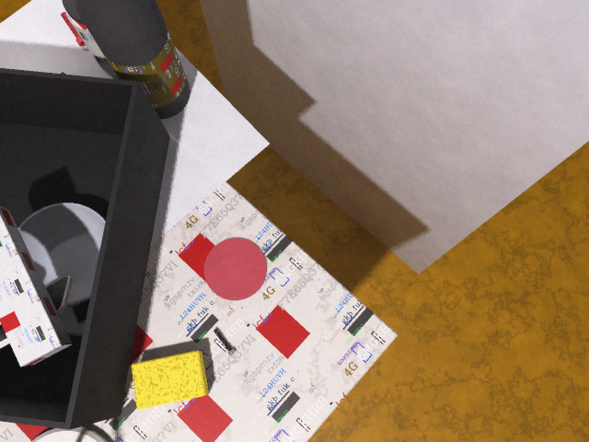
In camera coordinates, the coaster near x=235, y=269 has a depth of 79.6 cm.
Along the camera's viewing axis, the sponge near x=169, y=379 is 72.8 cm out.
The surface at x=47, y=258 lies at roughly 79.8 cm from the camera.
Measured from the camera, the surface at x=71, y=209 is 78.9 cm away.
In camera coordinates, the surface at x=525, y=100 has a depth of 72.4 cm.
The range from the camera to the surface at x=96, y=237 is 80.1 cm.
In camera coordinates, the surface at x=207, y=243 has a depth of 81.0 cm.
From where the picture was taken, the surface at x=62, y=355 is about 76.9 cm away.
